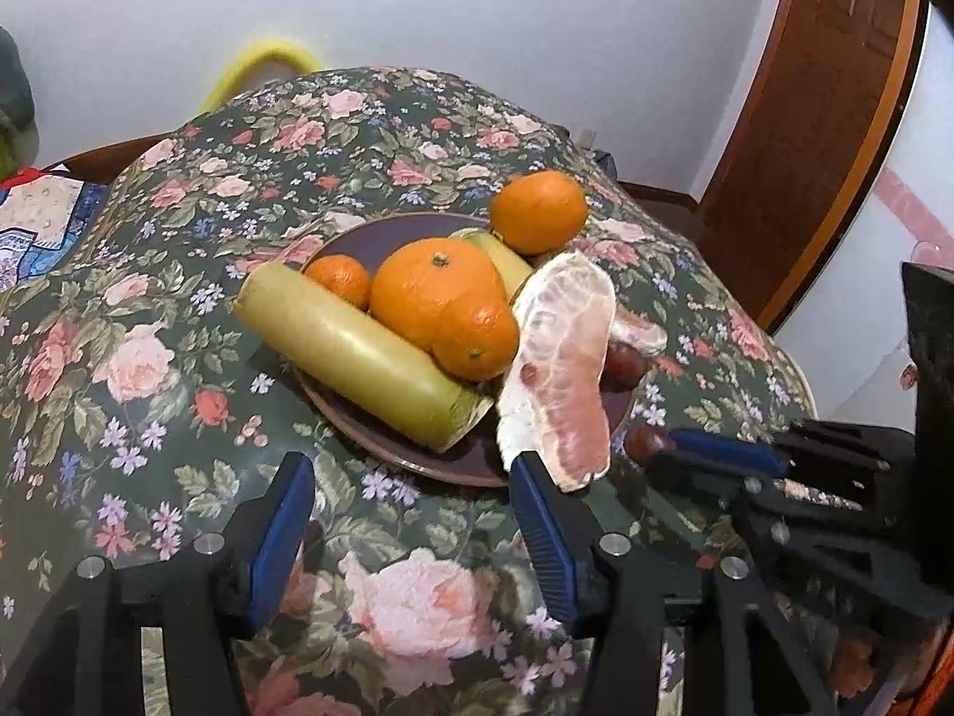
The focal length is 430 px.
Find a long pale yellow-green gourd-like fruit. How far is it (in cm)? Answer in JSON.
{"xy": [334, 342], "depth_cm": 16.6}
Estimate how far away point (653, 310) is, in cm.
27.1
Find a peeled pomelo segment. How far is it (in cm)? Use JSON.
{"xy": [550, 401], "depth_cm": 16.7}
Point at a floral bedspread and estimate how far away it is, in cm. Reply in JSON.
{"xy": [106, 410], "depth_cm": 16.0}
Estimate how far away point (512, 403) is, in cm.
16.6
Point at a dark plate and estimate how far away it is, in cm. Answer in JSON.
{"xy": [473, 464], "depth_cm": 17.2}
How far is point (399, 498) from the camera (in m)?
0.168
